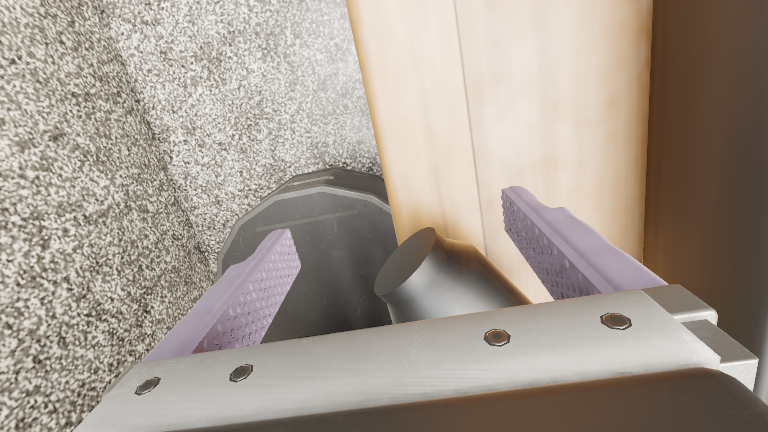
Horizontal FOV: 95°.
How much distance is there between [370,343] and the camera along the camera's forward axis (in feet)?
0.23

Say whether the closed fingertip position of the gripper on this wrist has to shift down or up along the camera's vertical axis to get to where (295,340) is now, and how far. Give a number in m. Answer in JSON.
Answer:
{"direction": "down", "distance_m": 0.020}

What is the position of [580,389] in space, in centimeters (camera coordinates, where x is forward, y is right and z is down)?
(5.1, 2.8, 2.5)

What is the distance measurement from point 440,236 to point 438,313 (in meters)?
0.04

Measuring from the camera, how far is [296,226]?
825mm

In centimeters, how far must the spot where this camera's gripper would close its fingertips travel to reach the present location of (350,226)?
63.9

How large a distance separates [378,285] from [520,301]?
0.08 meters

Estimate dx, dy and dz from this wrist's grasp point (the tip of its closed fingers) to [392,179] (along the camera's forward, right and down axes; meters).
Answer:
(0.046, -0.001, -0.031)

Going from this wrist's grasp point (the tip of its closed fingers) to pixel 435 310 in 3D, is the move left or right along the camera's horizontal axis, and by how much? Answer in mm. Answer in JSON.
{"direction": "right", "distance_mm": 21}

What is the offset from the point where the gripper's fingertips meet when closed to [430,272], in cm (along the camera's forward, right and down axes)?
(0.3, 1.9, 2.3)

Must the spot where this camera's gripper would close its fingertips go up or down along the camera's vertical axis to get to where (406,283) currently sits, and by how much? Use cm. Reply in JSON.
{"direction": "down", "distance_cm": 2.9}

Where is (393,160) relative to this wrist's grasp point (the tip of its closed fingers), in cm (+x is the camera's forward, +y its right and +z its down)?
(4.1, 0.0, -4.3)

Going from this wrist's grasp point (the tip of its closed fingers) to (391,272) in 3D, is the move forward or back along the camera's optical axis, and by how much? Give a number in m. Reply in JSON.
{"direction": "forward", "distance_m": 0.027}

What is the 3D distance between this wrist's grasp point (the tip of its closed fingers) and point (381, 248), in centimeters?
65.2

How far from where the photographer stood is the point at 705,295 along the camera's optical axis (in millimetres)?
186

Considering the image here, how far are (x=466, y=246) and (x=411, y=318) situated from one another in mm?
53

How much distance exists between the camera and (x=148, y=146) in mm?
988

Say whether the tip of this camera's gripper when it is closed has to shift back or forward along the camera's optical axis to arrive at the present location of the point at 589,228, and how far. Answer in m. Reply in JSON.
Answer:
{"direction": "back", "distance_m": 0.068}

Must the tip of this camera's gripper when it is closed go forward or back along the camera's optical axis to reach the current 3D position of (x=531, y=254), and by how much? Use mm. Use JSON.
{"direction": "back", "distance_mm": 43}

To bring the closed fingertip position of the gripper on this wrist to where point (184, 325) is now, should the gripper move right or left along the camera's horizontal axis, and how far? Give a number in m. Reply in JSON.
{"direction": "left", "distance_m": 0.070}
